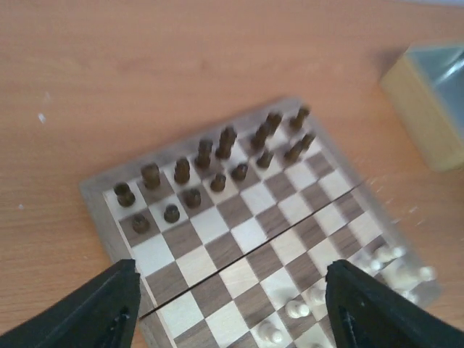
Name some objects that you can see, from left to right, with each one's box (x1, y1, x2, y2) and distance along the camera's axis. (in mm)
- wooden chessboard: [80, 98, 423, 348], 278 mm
- dark brown chess piece: [114, 183, 136, 207], 261 mm
- dark brown chess piece: [132, 214, 150, 233], 254 mm
- dark brown chess piece: [141, 163, 160, 190], 262 mm
- dark brown chess piece: [164, 204, 180, 223], 262 mm
- dark brown chess piece: [174, 157, 190, 185], 282 mm
- dark brown chess piece: [185, 188, 202, 209], 272 mm
- dark brown chess piece: [195, 138, 212, 169], 299 mm
- dark brown chess piece: [210, 173, 226, 192], 289 mm
- dark brown chess piece: [231, 163, 248, 181], 297 mm
- dark brown chess piece: [251, 123, 270, 149], 322 mm
- dark brown chess piece: [256, 150, 273, 169], 312 mm
- white chess piece: [258, 322, 283, 344], 255 mm
- dark brown chess piece: [266, 112, 282, 135], 313 mm
- dark brown chess piece: [284, 141, 303, 162], 323 mm
- white chess piece: [286, 300, 310, 318], 267 mm
- dark brown chess piece: [289, 107, 310, 130], 347 mm
- dark brown chess piece: [301, 133, 315, 150], 327 mm
- white chess piece: [308, 288, 326, 306], 277 mm
- white chess piece: [374, 245, 407, 263], 298 mm

